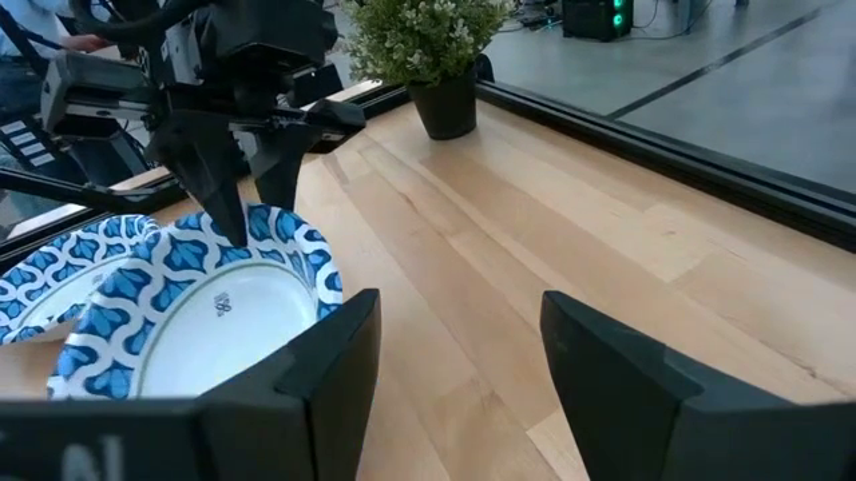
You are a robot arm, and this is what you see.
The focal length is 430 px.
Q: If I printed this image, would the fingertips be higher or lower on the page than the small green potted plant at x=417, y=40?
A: lower
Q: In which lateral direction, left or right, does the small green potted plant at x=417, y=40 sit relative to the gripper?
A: left
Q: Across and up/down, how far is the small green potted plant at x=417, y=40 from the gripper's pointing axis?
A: left by 2.1 cm and up by 9.3 cm
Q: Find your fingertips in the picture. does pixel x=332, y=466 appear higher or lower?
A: lower
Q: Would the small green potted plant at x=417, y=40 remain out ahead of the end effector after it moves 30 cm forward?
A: yep
